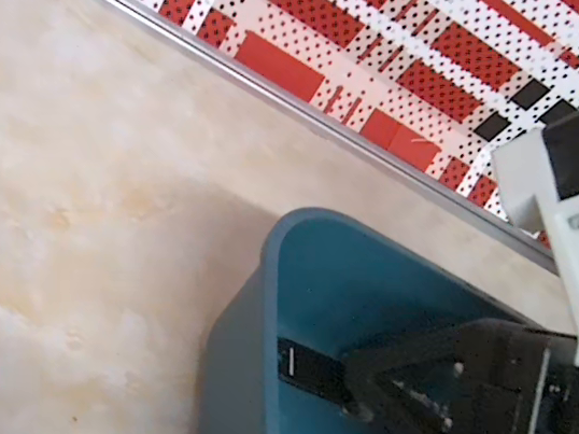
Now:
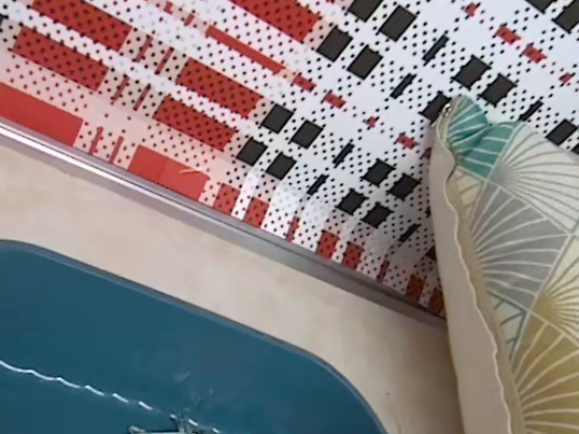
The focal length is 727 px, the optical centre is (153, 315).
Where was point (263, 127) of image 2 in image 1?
[512, 102]
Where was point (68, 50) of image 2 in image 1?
[326, 3]
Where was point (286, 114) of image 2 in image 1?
[541, 91]
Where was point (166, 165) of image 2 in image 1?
[398, 132]
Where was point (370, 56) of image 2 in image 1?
out of view
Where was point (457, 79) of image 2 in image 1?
out of view
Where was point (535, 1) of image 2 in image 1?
out of view
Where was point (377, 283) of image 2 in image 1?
out of view
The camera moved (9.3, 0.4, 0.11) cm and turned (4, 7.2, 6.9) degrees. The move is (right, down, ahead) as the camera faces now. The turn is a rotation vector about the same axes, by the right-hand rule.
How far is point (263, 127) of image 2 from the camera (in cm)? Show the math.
Match in image 1: (512, 102)
Lens distortion: small, but non-square pixels can throw off triangulation
Depth by eye: about 57.8 cm
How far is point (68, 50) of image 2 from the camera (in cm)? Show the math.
Match in image 1: (326, 3)
Lens distortion: small, but non-square pixels can throw off triangulation
Depth by eye: about 51.3 cm
